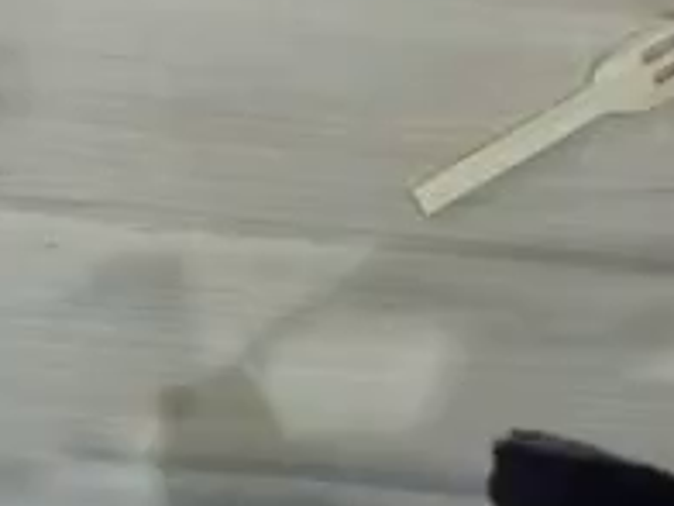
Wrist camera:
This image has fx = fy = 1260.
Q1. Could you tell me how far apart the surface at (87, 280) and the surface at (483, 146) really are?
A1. 0.153 m

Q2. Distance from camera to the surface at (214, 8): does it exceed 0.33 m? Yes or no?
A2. yes

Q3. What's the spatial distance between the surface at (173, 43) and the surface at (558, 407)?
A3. 0.196 m

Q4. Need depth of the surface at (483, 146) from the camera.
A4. 0.473 m

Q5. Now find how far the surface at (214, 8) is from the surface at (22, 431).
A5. 0.173 m

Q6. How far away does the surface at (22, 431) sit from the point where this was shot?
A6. 0.461 m

